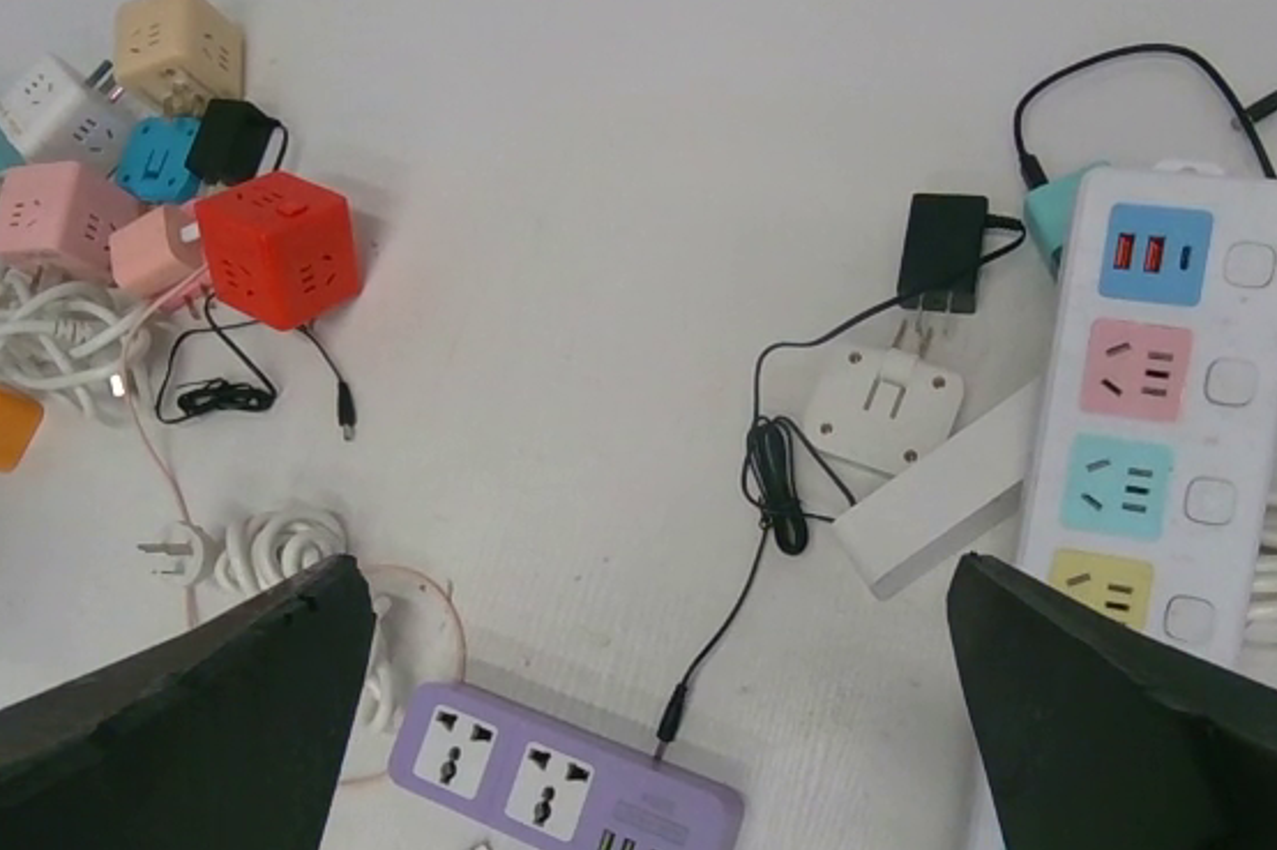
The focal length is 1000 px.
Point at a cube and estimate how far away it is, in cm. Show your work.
Location: (63, 208)
Endpoints: (52, 266), (80, 161)
Size in pixels = √((80 - 52)² + (266 - 161)²) = 109 px
True size ≈ 6.5 cm
Depth = focal length · true size / size in pixels = 1000 · 6.5 / 109 = 59.6 cm
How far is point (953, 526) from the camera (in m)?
0.386
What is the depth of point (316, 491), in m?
0.541
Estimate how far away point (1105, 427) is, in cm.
34.9
